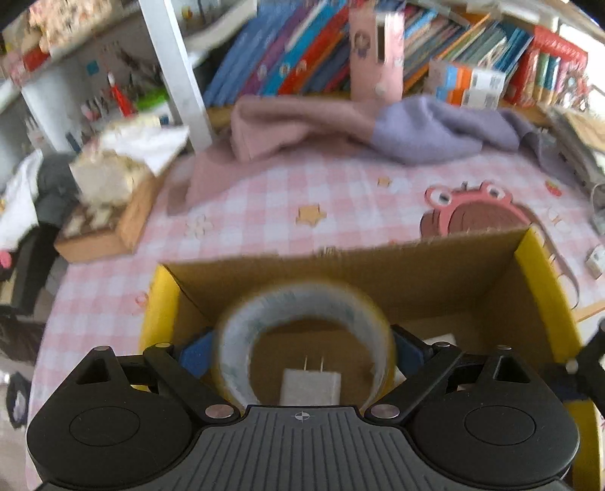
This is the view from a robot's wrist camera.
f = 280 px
Of the spot at (x=384, y=224) and the spot at (x=521, y=314), the camera is farther from the spot at (x=384, y=224).
Relative to the camera, the spot at (x=176, y=184) sits at a depth of 388mm.
The z-distance from the camera to the spot at (x=421, y=201) is 317mm.
Of the spot at (x=106, y=187) and the spot at (x=245, y=104), the more distant from the viewpoint is the spot at (x=245, y=104).
